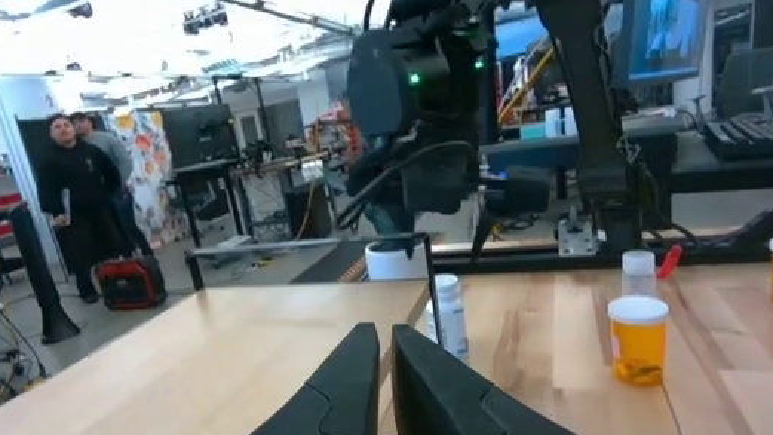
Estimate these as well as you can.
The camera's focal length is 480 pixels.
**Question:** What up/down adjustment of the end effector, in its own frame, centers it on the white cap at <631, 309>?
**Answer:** It's 3.9 inches down.

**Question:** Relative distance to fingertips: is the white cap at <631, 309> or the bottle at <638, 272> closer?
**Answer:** It would be the white cap.

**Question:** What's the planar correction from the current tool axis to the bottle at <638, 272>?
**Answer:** It's 10.5 inches right and 4.2 inches down in the gripper's frame.

